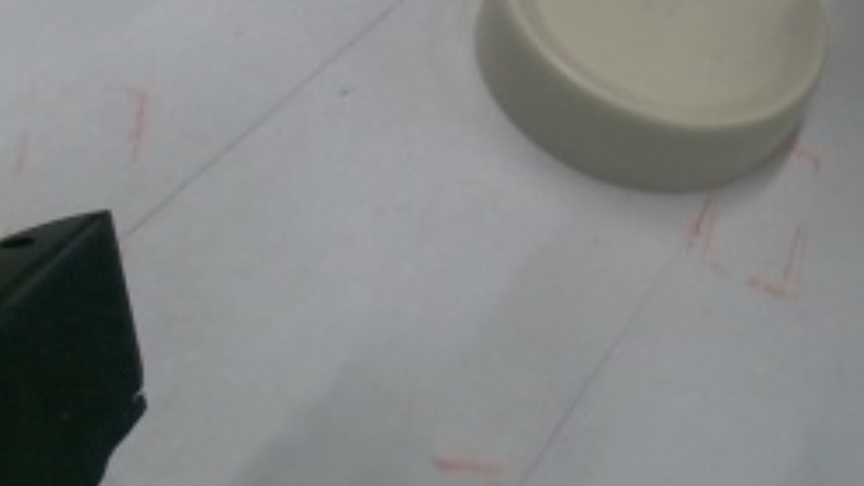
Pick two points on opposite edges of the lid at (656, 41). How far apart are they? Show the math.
Physical size ~ 8.1 cm
Opposite edges: (477, 41), (827, 41)
Apparent size = 827 - 477 = 350 px
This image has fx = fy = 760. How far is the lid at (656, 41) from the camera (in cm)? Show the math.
Distance = focal length * physical size / apparent size = 760 * 8.1 / 350 = 17.6 cm
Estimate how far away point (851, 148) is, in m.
0.188
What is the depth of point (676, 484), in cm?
14.5
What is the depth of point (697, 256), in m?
0.168
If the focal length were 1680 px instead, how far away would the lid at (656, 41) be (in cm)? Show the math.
Distance = focal length * physical size / apparent size = 1680 * 8.1 / 350 = 38.9 cm
